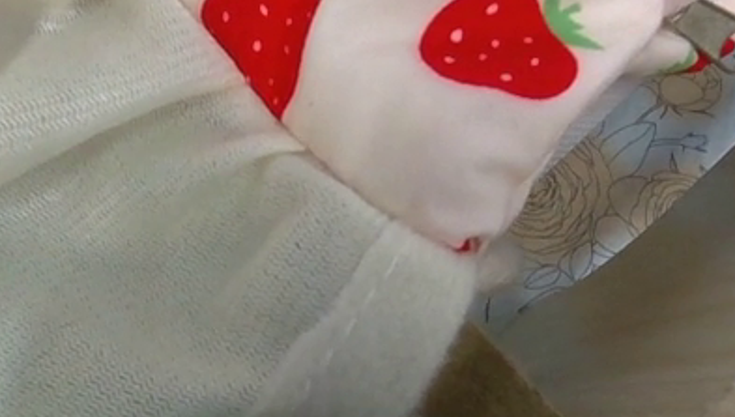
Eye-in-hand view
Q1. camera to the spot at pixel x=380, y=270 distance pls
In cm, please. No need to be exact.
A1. 9 centimetres

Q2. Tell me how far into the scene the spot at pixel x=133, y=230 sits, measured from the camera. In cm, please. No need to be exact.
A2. 9 centimetres

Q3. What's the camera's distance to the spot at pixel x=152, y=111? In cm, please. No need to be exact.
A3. 9 centimetres

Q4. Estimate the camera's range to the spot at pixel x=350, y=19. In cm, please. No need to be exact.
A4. 9 centimetres

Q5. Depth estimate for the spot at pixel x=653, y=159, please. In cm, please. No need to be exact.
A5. 24 centimetres

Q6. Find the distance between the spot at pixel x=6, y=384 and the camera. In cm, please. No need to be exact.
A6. 8 centimetres

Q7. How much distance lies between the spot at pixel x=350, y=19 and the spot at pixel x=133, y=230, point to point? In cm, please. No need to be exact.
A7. 3 centimetres

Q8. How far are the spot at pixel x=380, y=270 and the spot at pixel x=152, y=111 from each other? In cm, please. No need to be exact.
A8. 3 centimetres

